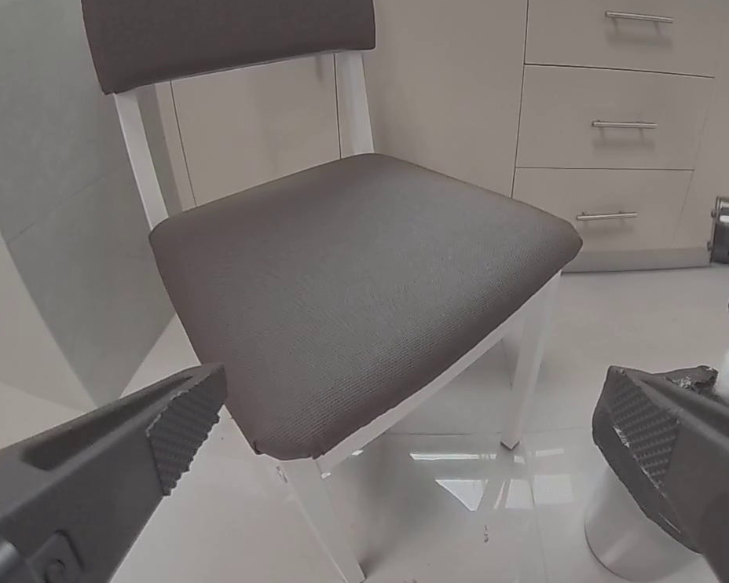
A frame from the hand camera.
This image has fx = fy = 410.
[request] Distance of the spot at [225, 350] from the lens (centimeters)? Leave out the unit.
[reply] 29.4
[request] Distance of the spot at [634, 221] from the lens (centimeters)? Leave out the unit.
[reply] 84.4
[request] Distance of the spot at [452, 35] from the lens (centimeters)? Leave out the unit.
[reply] 64.1
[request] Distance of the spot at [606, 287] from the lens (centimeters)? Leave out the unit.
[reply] 97.0
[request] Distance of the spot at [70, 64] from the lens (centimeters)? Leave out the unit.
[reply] 53.4
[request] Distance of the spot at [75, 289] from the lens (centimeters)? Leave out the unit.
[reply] 65.8
